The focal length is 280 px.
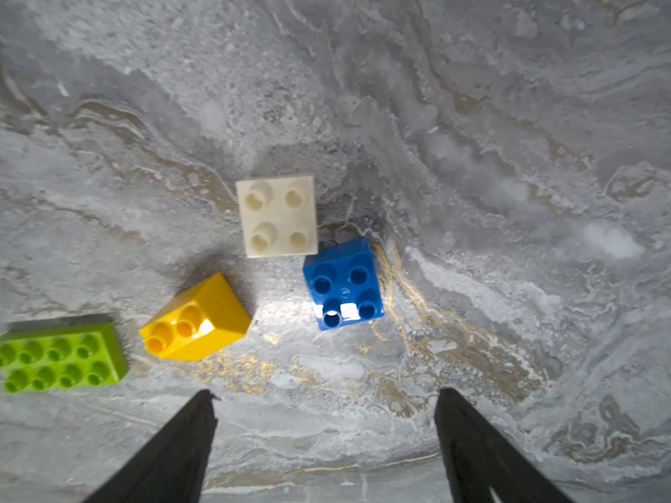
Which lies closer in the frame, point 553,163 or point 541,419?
point 553,163

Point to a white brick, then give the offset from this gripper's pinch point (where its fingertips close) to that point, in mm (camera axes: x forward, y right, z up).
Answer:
(277, 216), offset (21, -23, 63)

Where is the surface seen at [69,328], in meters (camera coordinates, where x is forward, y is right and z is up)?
(0.155, -0.149, -0.040)

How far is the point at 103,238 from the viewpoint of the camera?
0.464 feet

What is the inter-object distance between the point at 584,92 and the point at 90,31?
8.34 inches

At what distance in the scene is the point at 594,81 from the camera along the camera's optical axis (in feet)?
0.399

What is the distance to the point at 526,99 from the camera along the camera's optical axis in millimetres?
123

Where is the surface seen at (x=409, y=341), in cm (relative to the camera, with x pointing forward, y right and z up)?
(16.0, 4.1, -4.7)

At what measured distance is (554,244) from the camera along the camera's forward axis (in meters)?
0.143

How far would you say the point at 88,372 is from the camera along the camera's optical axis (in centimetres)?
15.0

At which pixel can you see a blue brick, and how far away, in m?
(343,283), 0.126 m

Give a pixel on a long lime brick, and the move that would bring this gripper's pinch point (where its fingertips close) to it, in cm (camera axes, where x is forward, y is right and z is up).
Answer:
(58, 353), offset (5.5, -15.0, -0.3)

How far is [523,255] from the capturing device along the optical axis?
0.145 meters

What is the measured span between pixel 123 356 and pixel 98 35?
0.496ft

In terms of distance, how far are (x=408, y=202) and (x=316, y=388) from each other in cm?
11.4

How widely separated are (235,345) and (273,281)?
4.4 cm

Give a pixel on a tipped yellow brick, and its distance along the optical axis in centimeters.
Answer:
[196, 322], 12.2 centimeters

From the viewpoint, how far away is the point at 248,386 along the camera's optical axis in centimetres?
17.0

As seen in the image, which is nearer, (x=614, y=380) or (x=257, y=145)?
(x=257, y=145)

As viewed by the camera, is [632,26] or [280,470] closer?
[632,26]

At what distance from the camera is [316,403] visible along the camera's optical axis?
173mm
